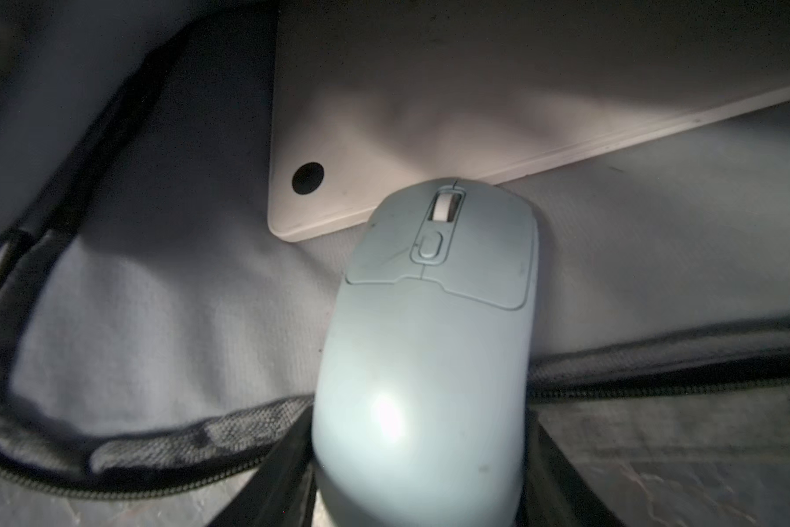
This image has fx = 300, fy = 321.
which way to nudge the arm for the pale laptop located at x=443, y=100, left or right
Right.
which way to nudge the arm for the zipper located at x=672, y=388, left or right
Right.
In the approach direction, what's the distance between the fingertips and the pale laptop located at x=443, y=100 in millimeters?
83 millimetres.
